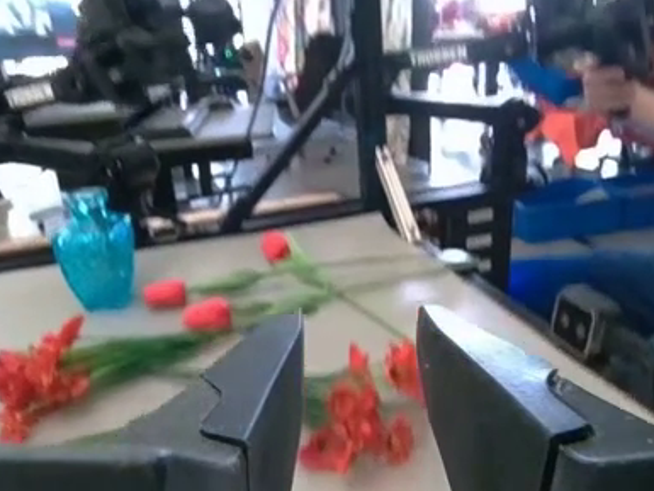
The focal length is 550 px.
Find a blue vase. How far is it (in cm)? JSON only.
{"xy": [94, 240], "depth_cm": 57.4}
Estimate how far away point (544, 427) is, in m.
0.06
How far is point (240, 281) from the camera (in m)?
0.62
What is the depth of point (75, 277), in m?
0.58
